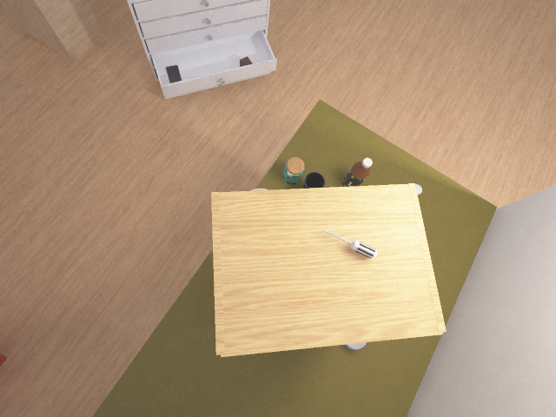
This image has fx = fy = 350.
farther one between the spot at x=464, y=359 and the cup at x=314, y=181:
The cup at x=314, y=181.
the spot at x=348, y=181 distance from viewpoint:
122.7 centimeters.
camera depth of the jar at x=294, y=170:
117.6 centimeters.
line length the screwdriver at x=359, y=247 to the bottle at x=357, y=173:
61.6 centimeters.
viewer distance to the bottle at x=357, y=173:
115.6 centimeters.
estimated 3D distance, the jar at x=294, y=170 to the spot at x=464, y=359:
77.0 centimeters.
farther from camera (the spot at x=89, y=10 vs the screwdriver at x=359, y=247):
The spot at x=89, y=10.
